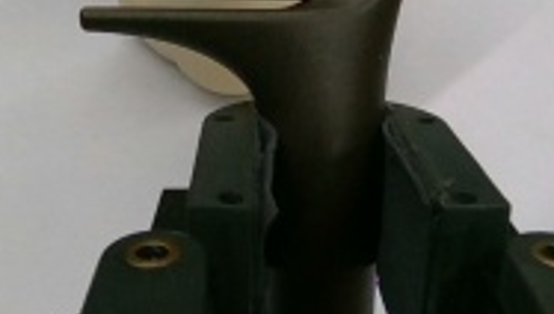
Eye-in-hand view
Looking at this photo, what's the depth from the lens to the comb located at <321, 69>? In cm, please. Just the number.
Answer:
9.4
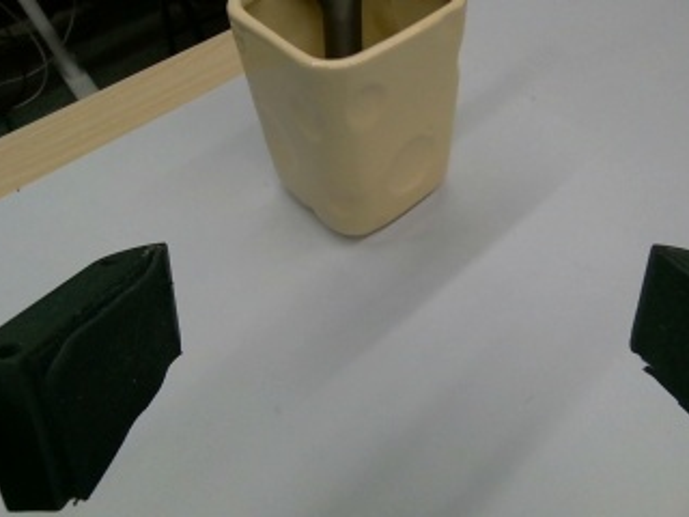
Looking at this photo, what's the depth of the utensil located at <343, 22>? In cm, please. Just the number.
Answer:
21.2
